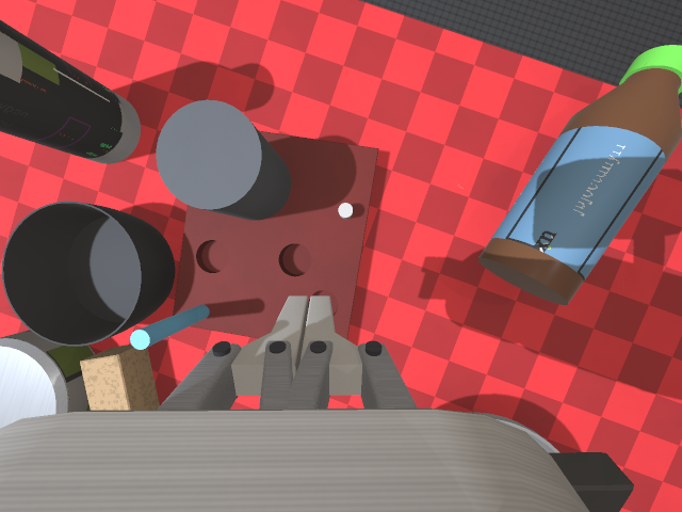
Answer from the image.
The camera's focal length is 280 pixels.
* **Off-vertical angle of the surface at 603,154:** 60°
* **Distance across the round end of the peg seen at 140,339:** 1 centimeter
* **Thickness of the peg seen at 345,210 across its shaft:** 1 centimeter
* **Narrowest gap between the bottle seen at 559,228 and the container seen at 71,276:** 22 centimeters
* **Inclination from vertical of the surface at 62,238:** 10°
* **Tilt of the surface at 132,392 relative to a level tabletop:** 89°
